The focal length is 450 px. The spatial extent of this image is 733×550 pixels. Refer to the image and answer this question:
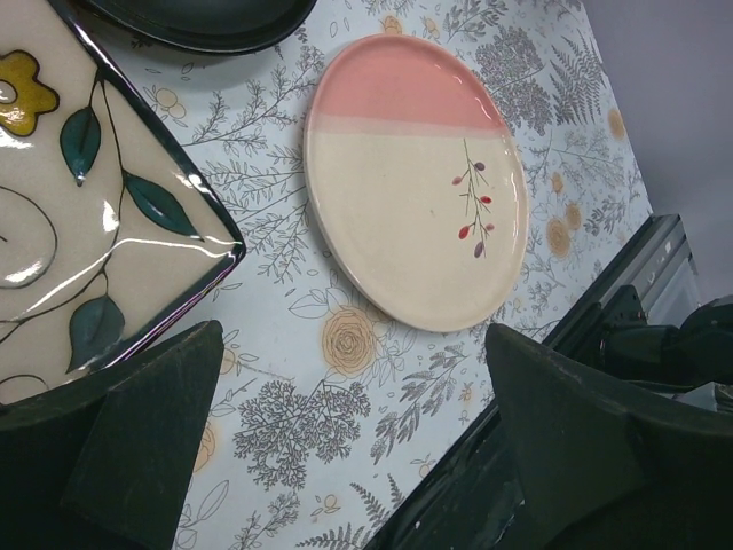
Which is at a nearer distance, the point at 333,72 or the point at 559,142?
the point at 333,72

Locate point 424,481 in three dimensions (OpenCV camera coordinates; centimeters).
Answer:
(4.4, 13.4, 29.6)

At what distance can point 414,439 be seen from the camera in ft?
0.959

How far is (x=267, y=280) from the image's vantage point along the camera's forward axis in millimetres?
245

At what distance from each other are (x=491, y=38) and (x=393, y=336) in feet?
0.956

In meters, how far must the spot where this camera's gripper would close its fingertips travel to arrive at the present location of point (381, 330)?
0.139

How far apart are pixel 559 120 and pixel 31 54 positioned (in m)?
0.444

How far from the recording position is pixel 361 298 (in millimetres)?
281

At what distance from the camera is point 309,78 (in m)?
0.277

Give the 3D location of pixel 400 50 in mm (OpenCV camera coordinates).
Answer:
(30, -161, 315)

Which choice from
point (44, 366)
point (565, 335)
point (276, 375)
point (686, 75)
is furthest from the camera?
point (686, 75)

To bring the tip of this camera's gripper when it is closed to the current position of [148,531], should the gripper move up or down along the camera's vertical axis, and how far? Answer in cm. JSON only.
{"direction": "down", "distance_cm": 3.8}

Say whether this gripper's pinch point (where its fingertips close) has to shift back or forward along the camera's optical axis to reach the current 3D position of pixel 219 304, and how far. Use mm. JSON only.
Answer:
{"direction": "forward", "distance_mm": 78}

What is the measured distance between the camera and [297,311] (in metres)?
0.253

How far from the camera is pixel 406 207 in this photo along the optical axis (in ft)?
1.001

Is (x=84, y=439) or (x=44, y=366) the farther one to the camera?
(x=44, y=366)

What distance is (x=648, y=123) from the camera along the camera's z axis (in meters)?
0.563

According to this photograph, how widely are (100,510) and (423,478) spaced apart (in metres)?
0.247

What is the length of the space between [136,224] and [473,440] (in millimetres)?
269

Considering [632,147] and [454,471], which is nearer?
[454,471]

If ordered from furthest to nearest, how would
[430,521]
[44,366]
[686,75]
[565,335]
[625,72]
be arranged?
[625,72] > [686,75] > [565,335] > [430,521] > [44,366]

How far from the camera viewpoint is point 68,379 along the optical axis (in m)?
0.156

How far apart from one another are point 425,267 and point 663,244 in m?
0.433

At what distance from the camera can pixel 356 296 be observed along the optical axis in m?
0.279

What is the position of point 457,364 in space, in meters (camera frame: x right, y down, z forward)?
(0.072, 0.062, 0.324)

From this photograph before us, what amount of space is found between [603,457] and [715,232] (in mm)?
670

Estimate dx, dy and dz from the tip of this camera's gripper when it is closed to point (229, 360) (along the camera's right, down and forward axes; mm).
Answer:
(-63, 23, 78)
